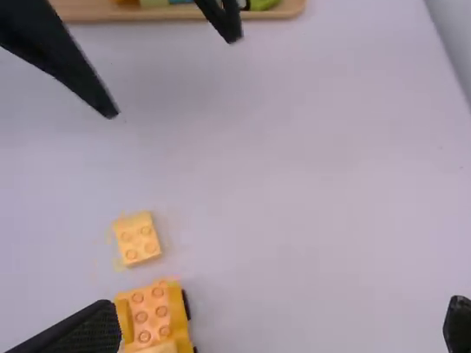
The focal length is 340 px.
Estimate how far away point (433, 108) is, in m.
0.44
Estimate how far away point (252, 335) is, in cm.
30.8
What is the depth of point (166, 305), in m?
0.27
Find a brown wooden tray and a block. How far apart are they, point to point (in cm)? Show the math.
Brown wooden tray: at (80, 2), depth ~ 37.9 cm
Block: at (135, 232), depth ~ 30.4 cm
Gap across the image ~ 26.8 cm
Depth gap = 37.9 - 30.4 = 7.5 cm
Total distance = sqrt(gap across the image**2 + depth gap**2) = sqrt(26.8**2 + 7.5**2) = 27.8 cm
